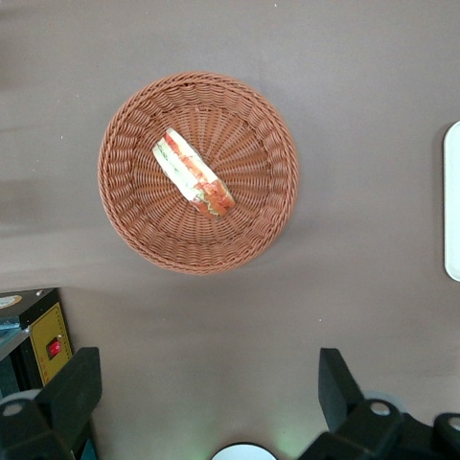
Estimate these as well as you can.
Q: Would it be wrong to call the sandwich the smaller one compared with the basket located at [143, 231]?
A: No
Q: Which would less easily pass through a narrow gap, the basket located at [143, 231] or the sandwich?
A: The basket
